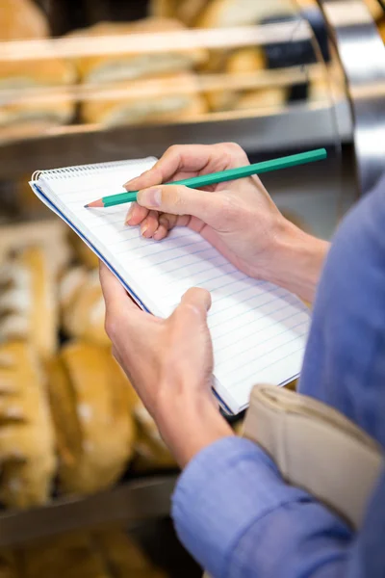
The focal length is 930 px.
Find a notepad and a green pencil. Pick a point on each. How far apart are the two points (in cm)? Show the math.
Notepad: at (177, 268), depth: about 63.5 cm
Green pencil: at (221, 175), depth: about 64.0 cm
Gap across the image: about 7.1 cm
Depth gap = 64.0 - 63.5 = 0.5 cm
Distance = sqrt(gap across the image^2 + depth gap^2) = sqrt(7.1^2 + 0.5^2) = 7.1 cm
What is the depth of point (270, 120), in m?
0.898
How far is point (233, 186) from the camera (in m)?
0.673
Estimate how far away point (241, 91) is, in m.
0.946
